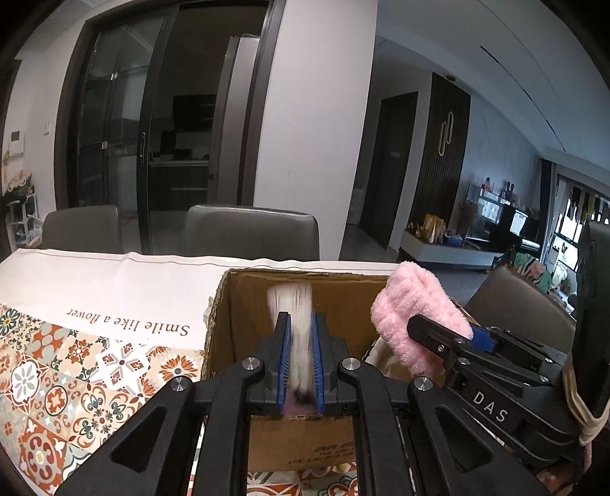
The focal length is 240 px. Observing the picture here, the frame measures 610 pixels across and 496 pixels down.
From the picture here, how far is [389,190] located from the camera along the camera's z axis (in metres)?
2.825

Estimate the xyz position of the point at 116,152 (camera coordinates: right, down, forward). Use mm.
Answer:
(-2289, -1324, 1979)

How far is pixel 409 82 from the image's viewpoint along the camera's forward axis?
6.823 feet

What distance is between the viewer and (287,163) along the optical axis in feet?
4.054

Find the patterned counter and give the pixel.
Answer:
[76, 382]

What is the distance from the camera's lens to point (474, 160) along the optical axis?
2181 mm

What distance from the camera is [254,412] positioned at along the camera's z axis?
0.066 metres

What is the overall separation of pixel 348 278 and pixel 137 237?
1.666 m

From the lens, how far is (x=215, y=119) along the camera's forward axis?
125.9 centimetres

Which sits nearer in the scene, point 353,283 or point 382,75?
point 353,283

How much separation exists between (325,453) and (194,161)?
3.362m

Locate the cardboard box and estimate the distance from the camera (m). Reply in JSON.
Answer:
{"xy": [243, 301], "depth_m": 0.225}

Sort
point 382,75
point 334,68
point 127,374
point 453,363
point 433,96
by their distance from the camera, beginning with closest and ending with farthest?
point 453,363
point 127,374
point 334,68
point 433,96
point 382,75

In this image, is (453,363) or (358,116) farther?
(358,116)

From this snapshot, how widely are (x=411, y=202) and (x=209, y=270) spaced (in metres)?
2.419

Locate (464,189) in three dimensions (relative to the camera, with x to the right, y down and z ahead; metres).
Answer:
(2.025, -0.877, 2.331)

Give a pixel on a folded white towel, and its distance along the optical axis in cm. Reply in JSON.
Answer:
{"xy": [291, 305], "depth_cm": 13.0}

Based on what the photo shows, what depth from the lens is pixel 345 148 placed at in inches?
49.28

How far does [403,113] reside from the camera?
236.6 cm

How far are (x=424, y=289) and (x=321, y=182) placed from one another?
1.260 m
